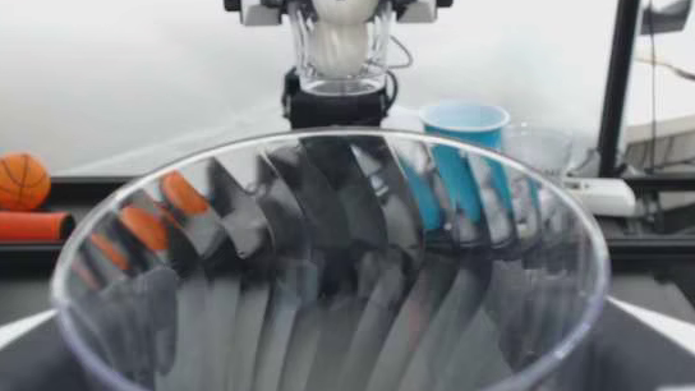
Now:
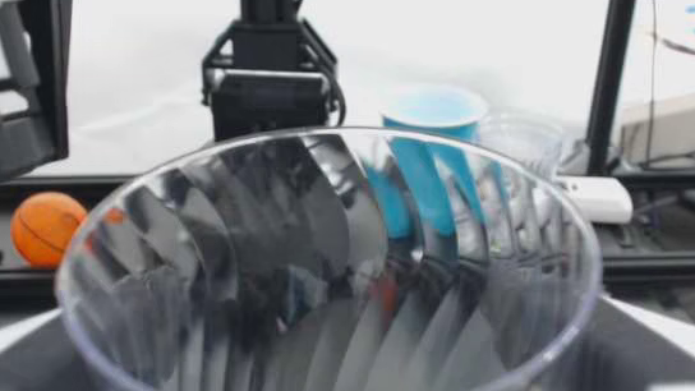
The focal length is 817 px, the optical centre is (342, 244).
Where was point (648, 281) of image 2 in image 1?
[644, 258]
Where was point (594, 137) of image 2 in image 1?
[604, 146]
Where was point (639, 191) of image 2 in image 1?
[645, 192]
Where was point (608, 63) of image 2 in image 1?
[614, 82]
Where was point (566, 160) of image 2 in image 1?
[580, 165]
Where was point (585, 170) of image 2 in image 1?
[597, 173]
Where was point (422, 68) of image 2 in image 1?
[458, 90]
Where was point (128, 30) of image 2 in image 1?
[212, 58]
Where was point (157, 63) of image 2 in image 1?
[235, 86]
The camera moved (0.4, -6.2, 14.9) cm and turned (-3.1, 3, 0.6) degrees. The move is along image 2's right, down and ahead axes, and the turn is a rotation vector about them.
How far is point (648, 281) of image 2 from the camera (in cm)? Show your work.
Match in image 1: (644, 258)
Lens distortion: small
Without the rotation = (644, 258) rotated by (3.1, -3, -0.6) degrees = (596, 211)
Disparity in y = 211 − 281 = -70 px
Pixels from centre = 211 − 244 = -33 px
Depth = (focal length × move down − pixels from centre × move ahead) ÷ disparity = (817 × (-6.2) − (-33) × 14.9) ÷ (-70) = (-5065.4 − (-491.7)) ÷ (-70) = -4573.7 ÷ (-70) = 65.3 cm
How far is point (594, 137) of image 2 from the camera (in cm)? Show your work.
Match in image 1: (604, 146)
Lens distortion: small
Without the rotation = (604, 146) rotated by (3.1, -3, -0.6) degrees = (558, 100)
Disparity in y = 100 − 137 = -37 px
Pixels from centre = 100 − 244 = -144 px
Depth = (focal length × move down − pixels from centre × move ahead) ÷ disparity = (817 × (-6.2) − (-144) × 14.9) ÷ (-37) = (-5065.4 − (-2145.6)) ÷ (-37) = -2919.8 ÷ (-37) = 78.9 cm
